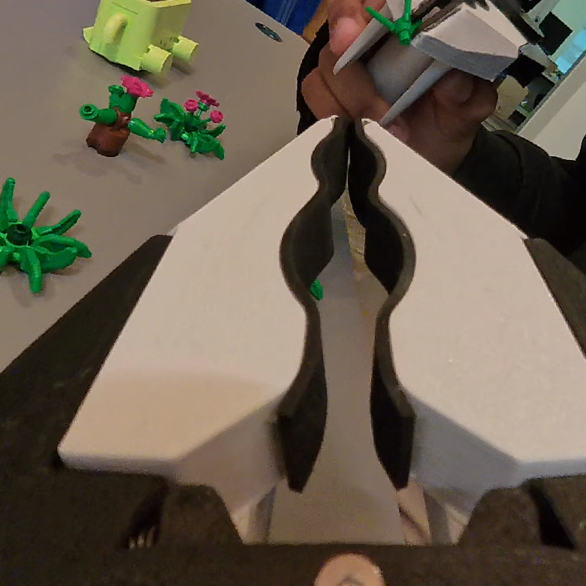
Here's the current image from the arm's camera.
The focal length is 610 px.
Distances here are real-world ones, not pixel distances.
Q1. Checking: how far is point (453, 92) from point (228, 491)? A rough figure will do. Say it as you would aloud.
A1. Two hundred one millimetres.

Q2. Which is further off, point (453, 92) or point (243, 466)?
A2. Point (453, 92).

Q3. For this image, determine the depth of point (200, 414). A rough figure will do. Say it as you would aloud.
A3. Seventy-four millimetres.

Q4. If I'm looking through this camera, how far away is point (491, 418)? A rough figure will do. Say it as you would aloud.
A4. Seventy millimetres.

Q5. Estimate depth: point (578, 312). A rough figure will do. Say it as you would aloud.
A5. Eighty millimetres.

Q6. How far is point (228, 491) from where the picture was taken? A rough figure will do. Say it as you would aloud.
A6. Seventy-four millimetres.

